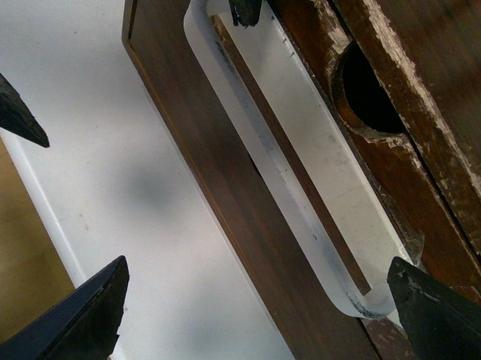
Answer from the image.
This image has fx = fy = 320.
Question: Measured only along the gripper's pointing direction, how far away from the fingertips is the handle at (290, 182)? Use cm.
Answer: 4.3 centimetres.

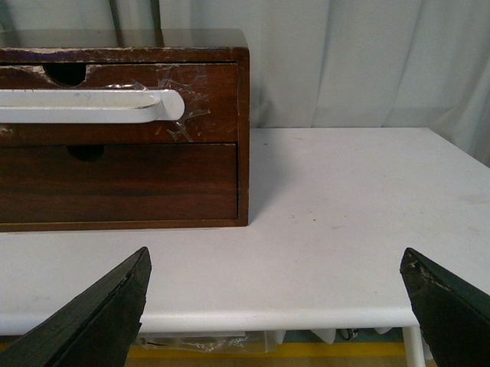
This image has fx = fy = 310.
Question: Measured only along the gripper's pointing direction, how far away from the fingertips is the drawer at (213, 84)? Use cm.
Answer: 23.0 centimetres.

